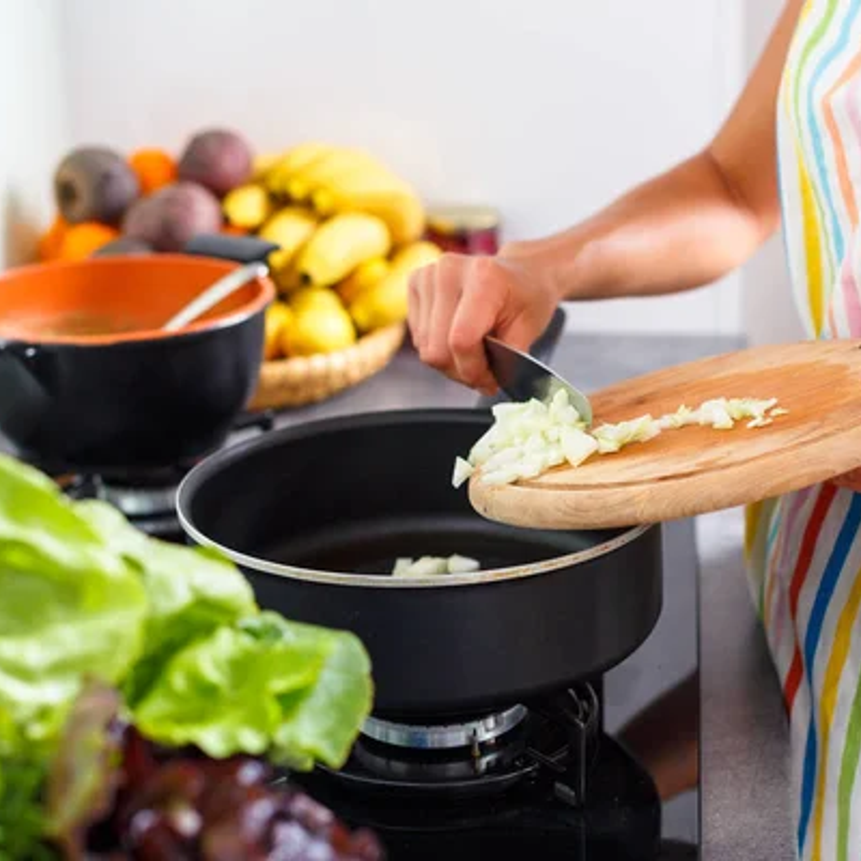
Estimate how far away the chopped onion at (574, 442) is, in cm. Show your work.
Endpoints: (451, 474), (774, 400)
Actual span ≈ 20.9 cm
Span in the image = √((774 - 451)² + (474 - 400)²) = 331 px
Focal length ≈ 1480 px
Distance = focal length · actual span / span in the image = 1480 · 20.9 / 331 = 93.5 cm
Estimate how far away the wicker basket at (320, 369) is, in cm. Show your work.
Endpoints: (253, 393), (398, 350)
Actual span ≈ 16.2 cm
Span in the image = √((398 - 253)² + (393 - 350)²) = 151 px
Distance = focal length · actual span / span in the image = 1480 · 16.2 / 151 = 158.8 cm
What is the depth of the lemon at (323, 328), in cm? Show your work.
Endpoints: (280, 341), (355, 329)
Actual span ≈ 8.2 cm
Span in the image = √((355 - 280)² + (341 - 329)²) = 76 px
Distance = focal length · actual span / span in the image = 1480 · 8.2 / 76 = 159.7 cm
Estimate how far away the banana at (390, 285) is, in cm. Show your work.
Endpoints: (438, 248), (357, 329)
Actual span ≈ 12.9 cm
Span in the image = √((438 - 357)² + (329 - 248)²) = 115 px
Distance = focal length · actual span / span in the image = 1480 · 12.9 / 115 = 166.0 cm
